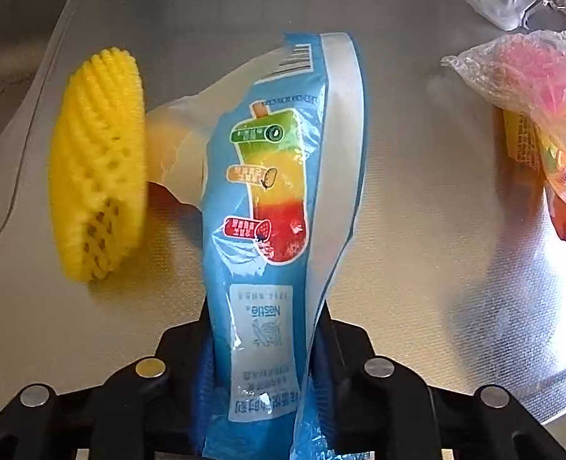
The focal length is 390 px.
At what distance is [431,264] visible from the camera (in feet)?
0.51

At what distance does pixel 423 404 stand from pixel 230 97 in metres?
0.11

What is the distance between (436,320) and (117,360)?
124mm

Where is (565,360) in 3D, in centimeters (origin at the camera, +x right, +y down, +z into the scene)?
(14.0, 6.8, 14.5)

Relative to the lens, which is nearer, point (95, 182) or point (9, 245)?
point (95, 182)

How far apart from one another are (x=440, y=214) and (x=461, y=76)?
0.329 ft

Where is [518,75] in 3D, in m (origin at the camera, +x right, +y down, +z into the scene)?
(0.149, -0.093, 0.194)

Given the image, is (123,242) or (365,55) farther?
(365,55)

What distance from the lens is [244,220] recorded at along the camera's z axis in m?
0.10

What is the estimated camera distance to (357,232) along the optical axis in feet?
0.51

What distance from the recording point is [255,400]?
3.80 inches

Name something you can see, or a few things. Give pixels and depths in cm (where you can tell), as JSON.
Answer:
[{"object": "blue ice-pop wrapper", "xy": [285, 197], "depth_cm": 10.4}, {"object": "yellow foam fruit net", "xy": [100, 165]}]

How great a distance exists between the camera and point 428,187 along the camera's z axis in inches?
6.63

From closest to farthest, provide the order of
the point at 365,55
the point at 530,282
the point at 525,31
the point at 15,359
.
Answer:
the point at 15,359 → the point at 530,282 → the point at 365,55 → the point at 525,31

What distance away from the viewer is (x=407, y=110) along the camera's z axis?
0.604ft

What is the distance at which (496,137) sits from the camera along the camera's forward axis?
18.8 cm

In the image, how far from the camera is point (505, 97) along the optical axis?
19.4cm

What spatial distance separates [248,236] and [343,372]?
0.04 metres
